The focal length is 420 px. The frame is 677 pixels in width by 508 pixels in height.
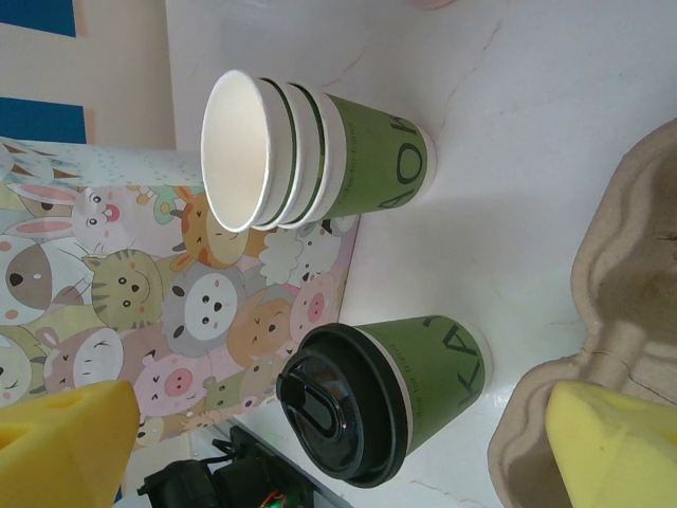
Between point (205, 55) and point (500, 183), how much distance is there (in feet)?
1.633

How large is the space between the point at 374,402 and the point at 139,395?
0.542 ft

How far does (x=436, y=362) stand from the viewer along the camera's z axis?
0.235m

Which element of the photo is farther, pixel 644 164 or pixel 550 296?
pixel 550 296

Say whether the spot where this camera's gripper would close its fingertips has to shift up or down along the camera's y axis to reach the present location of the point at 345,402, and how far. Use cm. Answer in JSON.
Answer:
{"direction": "down", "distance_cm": 4.0}

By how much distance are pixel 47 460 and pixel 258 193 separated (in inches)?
8.52

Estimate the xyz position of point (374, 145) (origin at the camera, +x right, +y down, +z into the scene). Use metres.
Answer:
(0.023, -0.064, 0.247)

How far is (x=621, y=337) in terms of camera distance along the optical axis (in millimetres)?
174

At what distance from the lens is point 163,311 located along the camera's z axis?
0.876 feet

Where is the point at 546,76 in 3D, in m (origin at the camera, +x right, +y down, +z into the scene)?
(0.119, -0.101, 0.234)

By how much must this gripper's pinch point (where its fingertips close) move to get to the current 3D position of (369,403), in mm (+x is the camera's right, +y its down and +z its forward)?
(15, 39, 106)

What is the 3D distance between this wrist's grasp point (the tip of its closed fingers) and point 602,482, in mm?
52

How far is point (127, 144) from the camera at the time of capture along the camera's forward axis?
71.0cm

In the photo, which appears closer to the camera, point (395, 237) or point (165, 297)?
point (165, 297)

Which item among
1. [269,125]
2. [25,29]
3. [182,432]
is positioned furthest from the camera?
[25,29]

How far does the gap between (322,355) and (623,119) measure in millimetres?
194

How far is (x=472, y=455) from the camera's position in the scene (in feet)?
0.970

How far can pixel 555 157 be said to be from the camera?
0.766 ft

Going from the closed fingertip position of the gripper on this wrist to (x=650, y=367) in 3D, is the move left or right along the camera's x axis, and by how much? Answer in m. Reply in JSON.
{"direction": "right", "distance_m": 0.122}

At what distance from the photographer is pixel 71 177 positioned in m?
0.226

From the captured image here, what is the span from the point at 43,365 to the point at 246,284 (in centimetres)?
12.9

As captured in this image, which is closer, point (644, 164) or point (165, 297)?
point (644, 164)

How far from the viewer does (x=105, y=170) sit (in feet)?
0.786

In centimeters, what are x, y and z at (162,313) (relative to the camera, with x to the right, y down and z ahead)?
(-11.2, 3.8, 26.7)

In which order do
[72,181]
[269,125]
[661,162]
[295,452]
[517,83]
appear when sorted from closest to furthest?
[661,162], [269,125], [72,181], [517,83], [295,452]

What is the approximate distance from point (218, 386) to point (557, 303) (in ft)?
0.802

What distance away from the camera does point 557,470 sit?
22.2 centimetres
